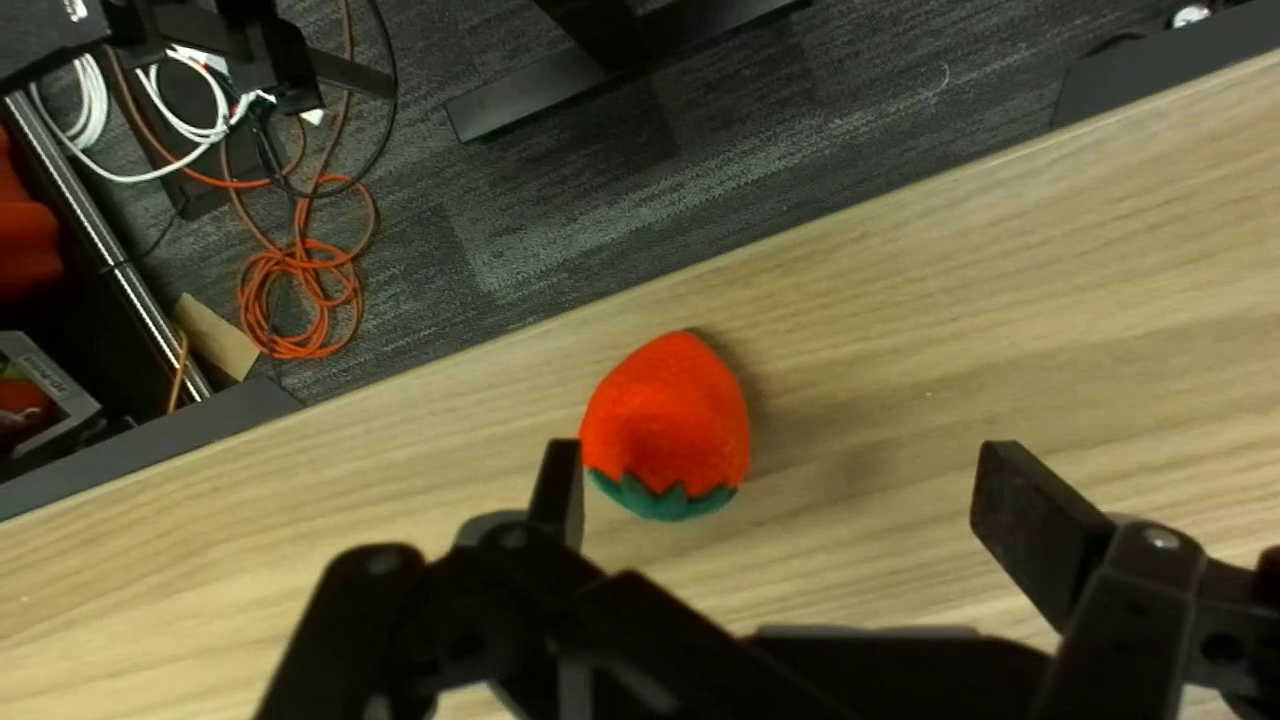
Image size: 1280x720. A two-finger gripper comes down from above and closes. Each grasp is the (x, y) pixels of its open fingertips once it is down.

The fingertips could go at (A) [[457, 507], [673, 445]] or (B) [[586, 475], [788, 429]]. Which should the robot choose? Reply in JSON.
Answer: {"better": "B", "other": "finger_hits_object"}

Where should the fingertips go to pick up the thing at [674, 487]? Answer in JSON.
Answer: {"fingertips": [[562, 385], [791, 440]]}

